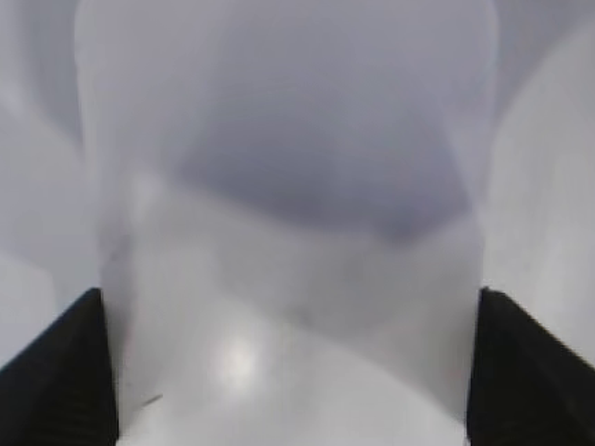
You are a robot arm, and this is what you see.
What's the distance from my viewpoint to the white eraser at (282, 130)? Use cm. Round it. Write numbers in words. ten centimetres
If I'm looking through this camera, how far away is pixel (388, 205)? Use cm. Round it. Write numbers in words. eleven centimetres
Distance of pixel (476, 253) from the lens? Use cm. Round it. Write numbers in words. eleven centimetres
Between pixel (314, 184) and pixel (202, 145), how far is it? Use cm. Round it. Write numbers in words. two centimetres
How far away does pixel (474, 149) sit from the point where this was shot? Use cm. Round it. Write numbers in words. ten centimetres
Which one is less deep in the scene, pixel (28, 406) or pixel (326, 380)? pixel (28, 406)
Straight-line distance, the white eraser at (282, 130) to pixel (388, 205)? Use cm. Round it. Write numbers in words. two centimetres
